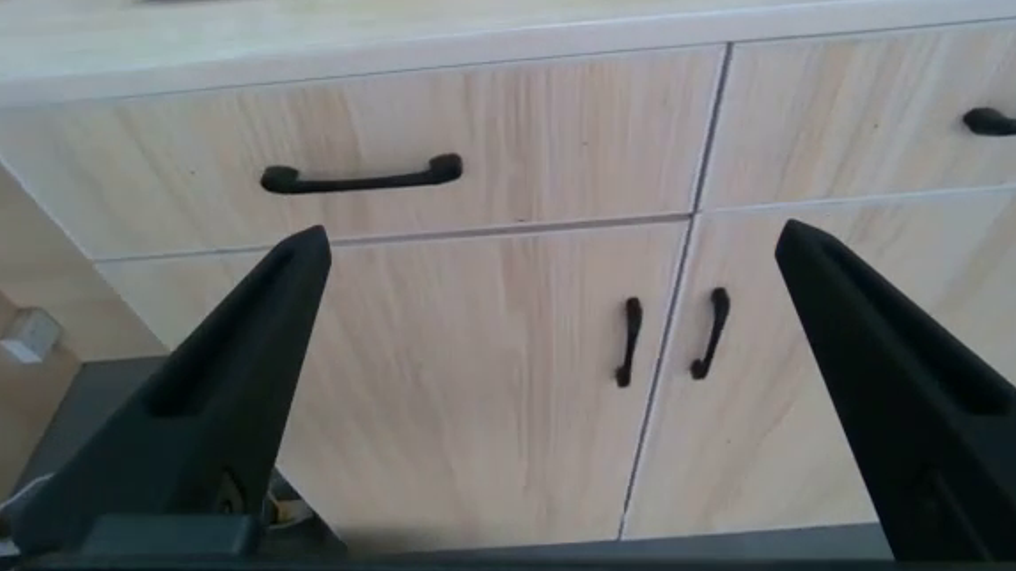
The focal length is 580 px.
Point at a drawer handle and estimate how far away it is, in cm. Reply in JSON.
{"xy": [282, 183], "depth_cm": 39.0}
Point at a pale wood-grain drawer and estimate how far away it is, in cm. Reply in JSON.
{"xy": [575, 133], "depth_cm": 38.5}
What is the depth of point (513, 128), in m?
0.377
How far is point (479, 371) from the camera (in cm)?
64.4
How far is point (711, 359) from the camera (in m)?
0.656
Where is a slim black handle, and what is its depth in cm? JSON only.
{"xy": [720, 300], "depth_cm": 55.5}
